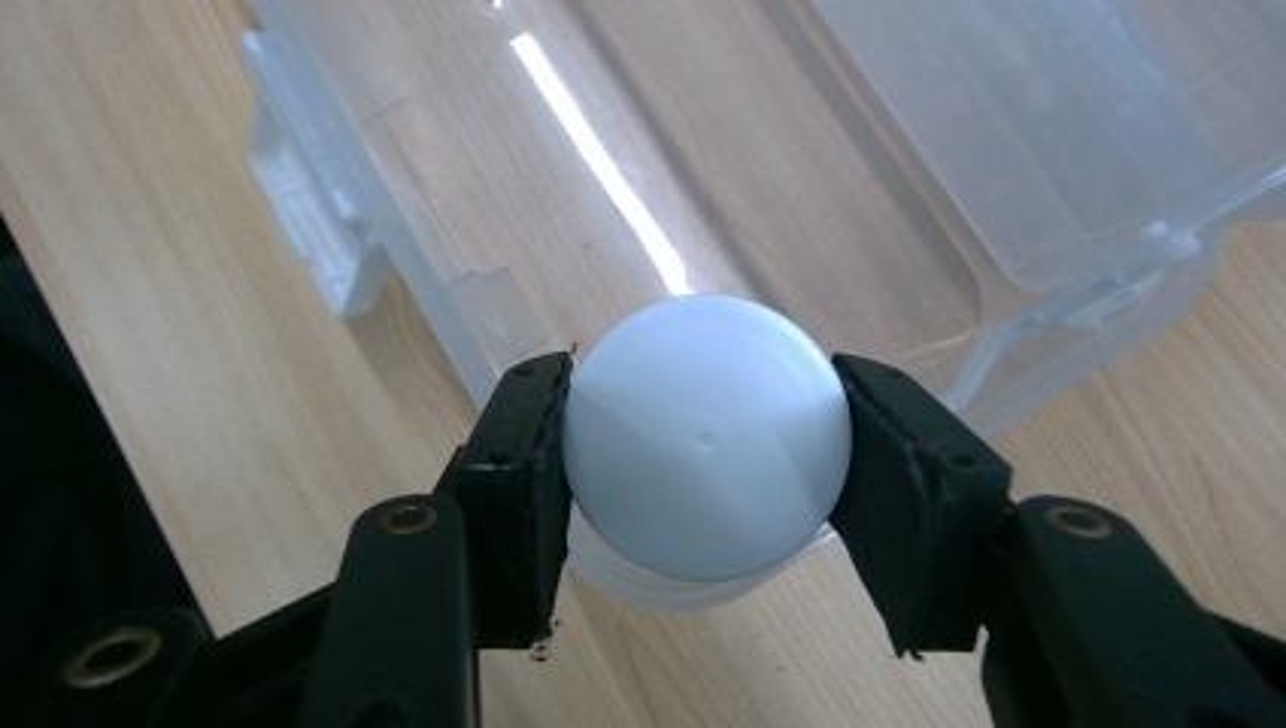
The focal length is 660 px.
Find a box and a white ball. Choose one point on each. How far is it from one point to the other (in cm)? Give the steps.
Box: at (956, 174), depth ~ 27.1 cm
White ball: at (708, 432), depth ~ 8.7 cm
Offset across the image ~ 15.1 cm
Depth offset = 27.1 - 8.7 = 18.4 cm
Total distance = sqrt(offset across the image**2 + depth offset**2) = sqrt(15.1**2 + 18.4**2) = 23.8 cm
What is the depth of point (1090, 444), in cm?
25.6
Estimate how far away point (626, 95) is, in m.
0.276
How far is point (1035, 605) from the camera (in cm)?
6.0
